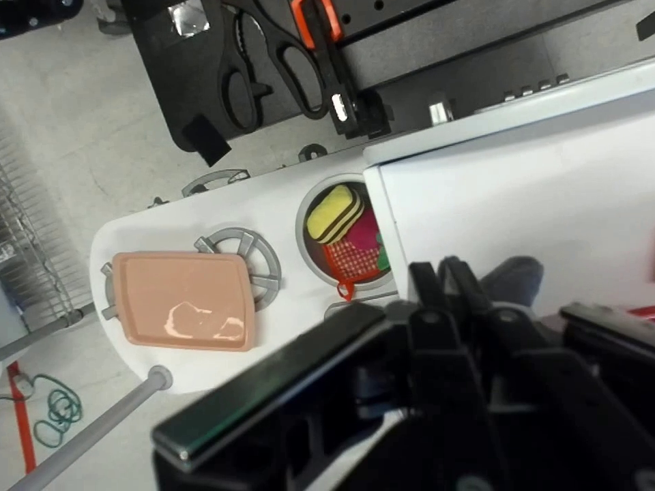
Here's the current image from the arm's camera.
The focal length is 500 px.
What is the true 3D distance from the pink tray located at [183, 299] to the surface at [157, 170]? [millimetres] 604mm
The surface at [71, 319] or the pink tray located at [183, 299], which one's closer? The pink tray located at [183, 299]
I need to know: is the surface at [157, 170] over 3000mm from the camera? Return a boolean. False
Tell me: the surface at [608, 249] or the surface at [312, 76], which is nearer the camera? The surface at [608, 249]
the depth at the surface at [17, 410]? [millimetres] 1620mm
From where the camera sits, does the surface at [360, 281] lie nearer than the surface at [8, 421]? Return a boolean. True
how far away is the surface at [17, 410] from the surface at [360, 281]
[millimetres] 1447mm
